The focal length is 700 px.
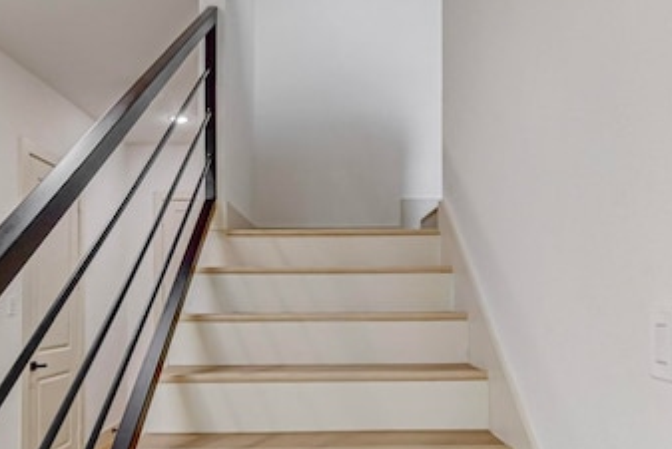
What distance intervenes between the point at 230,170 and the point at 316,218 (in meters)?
1.37

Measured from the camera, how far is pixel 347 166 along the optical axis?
437 centimetres

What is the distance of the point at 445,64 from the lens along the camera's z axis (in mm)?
2814

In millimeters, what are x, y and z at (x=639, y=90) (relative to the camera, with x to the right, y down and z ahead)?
(441, -191, 1076)

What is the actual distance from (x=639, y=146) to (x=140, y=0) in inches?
101

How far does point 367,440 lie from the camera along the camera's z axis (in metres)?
1.79

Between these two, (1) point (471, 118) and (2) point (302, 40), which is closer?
(1) point (471, 118)

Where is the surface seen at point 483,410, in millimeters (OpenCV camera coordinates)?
(404, 512, 1910)

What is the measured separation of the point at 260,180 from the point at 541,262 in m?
2.96

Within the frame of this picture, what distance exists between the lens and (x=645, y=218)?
1.04 meters

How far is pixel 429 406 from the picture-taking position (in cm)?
193

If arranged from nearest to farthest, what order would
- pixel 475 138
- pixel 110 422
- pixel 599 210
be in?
pixel 599 210 < pixel 475 138 < pixel 110 422

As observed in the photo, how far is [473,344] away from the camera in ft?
6.92

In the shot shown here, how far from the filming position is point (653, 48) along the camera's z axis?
1.04 m

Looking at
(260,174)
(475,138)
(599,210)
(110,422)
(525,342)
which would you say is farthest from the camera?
(110,422)

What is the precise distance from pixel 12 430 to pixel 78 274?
279cm

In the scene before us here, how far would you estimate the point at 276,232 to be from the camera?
2.84 m

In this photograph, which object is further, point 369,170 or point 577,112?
point 369,170

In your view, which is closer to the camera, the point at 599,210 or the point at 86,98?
the point at 599,210

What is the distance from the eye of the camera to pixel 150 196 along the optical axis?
531 centimetres

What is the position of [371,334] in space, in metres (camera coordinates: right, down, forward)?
(0.11, 0.35, 2.20)

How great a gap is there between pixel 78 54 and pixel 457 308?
2493 millimetres

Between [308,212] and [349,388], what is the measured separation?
8.12 feet
